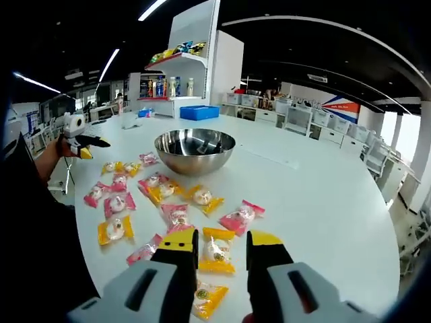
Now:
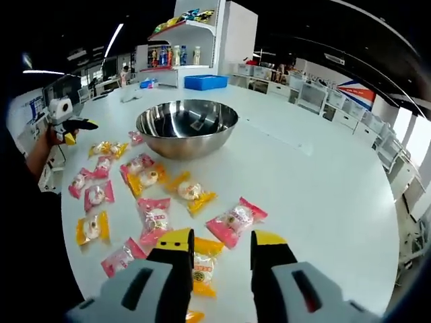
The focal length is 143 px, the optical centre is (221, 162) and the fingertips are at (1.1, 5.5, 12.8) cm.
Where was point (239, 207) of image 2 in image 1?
[242, 206]
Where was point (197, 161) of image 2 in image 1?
[204, 177]
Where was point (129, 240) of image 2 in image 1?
[155, 236]
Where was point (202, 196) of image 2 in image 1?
[213, 201]
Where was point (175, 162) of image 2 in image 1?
[186, 178]
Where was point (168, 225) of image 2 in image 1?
[188, 223]
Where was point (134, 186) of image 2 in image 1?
[155, 196]
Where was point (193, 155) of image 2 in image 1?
[201, 171]
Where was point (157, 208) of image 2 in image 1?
[179, 210]
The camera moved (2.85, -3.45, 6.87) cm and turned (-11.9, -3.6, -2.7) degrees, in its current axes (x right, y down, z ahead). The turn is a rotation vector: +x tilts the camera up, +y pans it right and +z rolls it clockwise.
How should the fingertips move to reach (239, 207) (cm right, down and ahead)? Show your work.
Same point in image 1: (242, 206)
Lens distortion: small
Corrected for the turn = (242, 206) rotated by (11.9, 3.6, 2.7) degrees = (249, 176)
Parallax in y = 176 - 207 = -31 px
Pixels from centre = 176 - 162 = 14 px
Depth = (focal length * move down - pixels from centre * move ahead) / parallax = (143 * (-3.45) - 14 * 6.87) / (-31) = (-493.35 - 96.18) / (-31) = -589.53 / (-31) = 19.0 cm
Right of the camera ≈ 2.5 cm
Down from the camera ≈ 6.3 cm
Offset = (right, down, depth) - fingertips = (2.5, 6.3, 19.0) - (1.1, 5.5, 12.8) = (1.4, 0.8, 6.2) cm
Between the fingers? no
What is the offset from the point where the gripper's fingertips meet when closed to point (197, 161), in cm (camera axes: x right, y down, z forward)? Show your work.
Same point in image 1: (204, 177)
Lens distortion: small
Corrected for the turn = (204, 177) rotated by (11.9, 3.6, 2.7) degrees = (213, 147)
Parallax in x = 213 - 197 = 16 px
Pixels from centre = 213 - 221 = -8 px
Depth = (focal length * move right - pixels from centre * move ahead) / parallax = (143 * 2.85 - (-8) * 6.87) / 16 = (407.55 - (-54.96)) / 16 = 462.51 / 16 = 28.9 cm
Right of the camera = (x - centre x) * depth / focal length = (197 - 221) * 28.9 / 143 = -4.9 cm
Down from the camera = (y - centre y) * depth / focal length = (161 - 162) * 28.9 / 143 = -0.2 cm
Offset = (right, down, depth) - fingertips = (-4.9, -0.2, 28.9) - (1.1, 5.5, 12.8) = (-6.0, -5.7, 16.1) cm
Between the fingers? no
